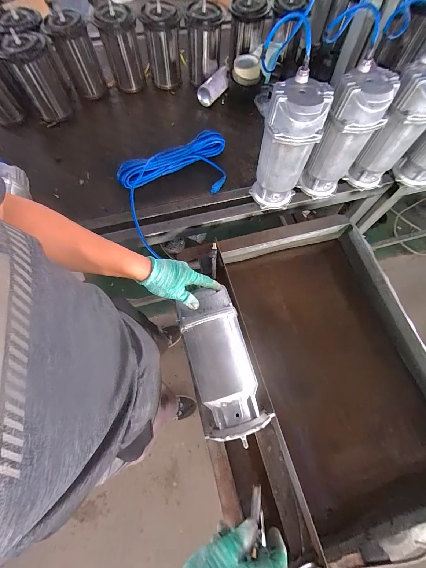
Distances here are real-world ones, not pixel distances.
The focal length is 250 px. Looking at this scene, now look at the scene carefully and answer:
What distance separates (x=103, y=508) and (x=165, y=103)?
177.7cm

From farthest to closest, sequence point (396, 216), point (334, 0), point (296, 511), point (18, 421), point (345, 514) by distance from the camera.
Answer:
1. point (396, 216)
2. point (334, 0)
3. point (345, 514)
4. point (296, 511)
5. point (18, 421)

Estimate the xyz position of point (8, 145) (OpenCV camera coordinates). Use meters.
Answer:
(-0.787, -0.532, 0.942)

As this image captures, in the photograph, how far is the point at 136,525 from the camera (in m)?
1.141

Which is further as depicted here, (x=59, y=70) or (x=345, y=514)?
(x=59, y=70)

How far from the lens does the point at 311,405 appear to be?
2.476 ft

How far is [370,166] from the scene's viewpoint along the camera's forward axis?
718mm

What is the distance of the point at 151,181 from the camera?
0.793m

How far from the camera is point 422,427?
25.67 inches

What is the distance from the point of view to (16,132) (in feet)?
2.984

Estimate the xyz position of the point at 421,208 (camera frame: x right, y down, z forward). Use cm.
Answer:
(158.6, -57.5, 186.3)

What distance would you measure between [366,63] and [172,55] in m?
0.788

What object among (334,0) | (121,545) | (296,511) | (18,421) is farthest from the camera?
(121,545)

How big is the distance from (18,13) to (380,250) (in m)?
2.092

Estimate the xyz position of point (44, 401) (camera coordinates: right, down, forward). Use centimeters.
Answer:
(-14.3, 9.9, 20.8)

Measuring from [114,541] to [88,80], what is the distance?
2008 mm

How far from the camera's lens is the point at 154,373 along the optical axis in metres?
0.453

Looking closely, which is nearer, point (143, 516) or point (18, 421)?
point (18, 421)

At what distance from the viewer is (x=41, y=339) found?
0.220 meters

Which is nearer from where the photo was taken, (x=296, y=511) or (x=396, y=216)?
(x=296, y=511)

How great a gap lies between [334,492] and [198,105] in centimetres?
136.7

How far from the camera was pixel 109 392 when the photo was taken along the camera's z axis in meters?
0.301

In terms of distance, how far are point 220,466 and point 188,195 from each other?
74.1 cm
